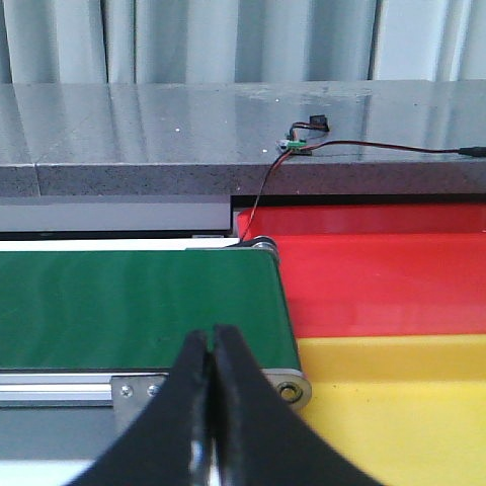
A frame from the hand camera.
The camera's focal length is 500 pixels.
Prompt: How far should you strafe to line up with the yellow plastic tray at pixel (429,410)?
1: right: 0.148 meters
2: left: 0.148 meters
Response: 1

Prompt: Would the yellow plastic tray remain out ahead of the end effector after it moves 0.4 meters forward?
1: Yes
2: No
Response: 2

